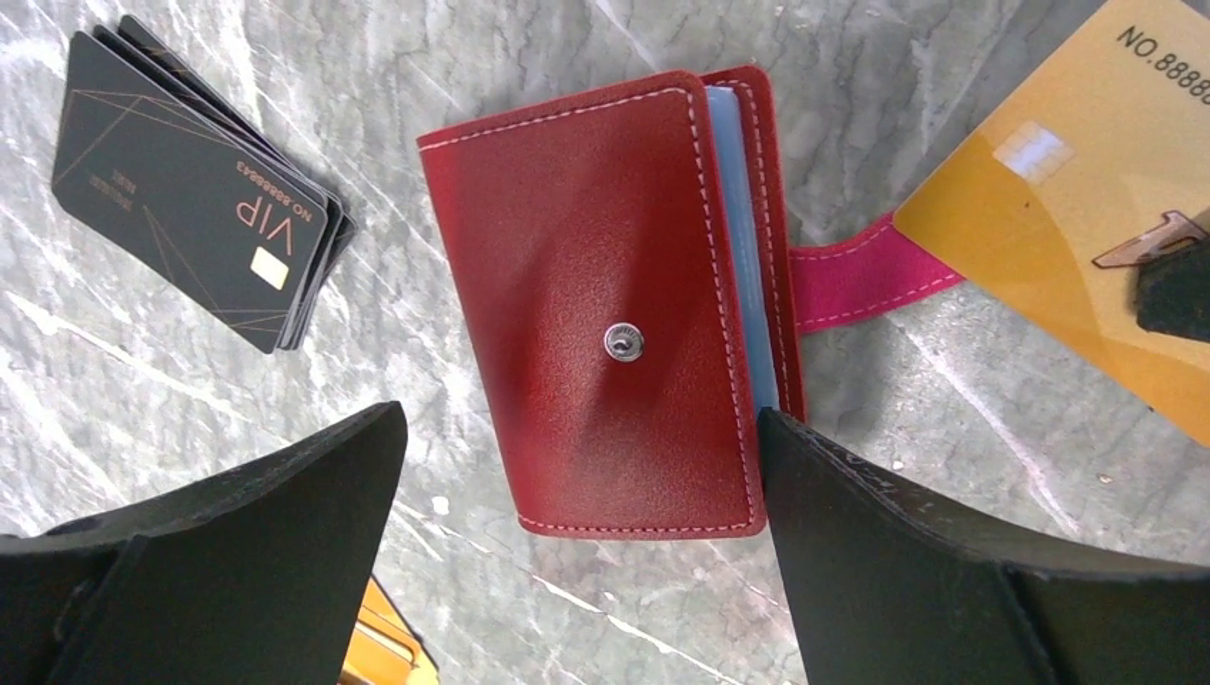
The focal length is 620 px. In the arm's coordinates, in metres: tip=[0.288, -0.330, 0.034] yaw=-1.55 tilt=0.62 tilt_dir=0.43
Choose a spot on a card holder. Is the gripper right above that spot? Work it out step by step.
Card holder: pixel (600, 328)
Spot straight below the gripper: (578, 418)
Error right in the image ≈ 0.007 m
Error up in the image ≈ 0.025 m
Image right, in the arm's axes = (cos(yaw), sin(yaw)) = (cos(-1.55), sin(-1.55)) = (0.021, -1.000)
Image up, in the arm's axes = (-sin(yaw), cos(yaw)) = (1.000, 0.021)
Move = error right × image right + error up × image up = 0.007 × (0.021, -1.000) + 0.025 × (1.000, 0.021) = (0.025, -0.006) m
Target = tip + move = (0.288, -0.330) + (0.025, -0.006) = (0.313, -0.336) m
Length of the move = √(0.025² + (-0.006)²) = 0.026 m
Lined up (within 0.02 m)? 0.026 ≥ 0.02, so no
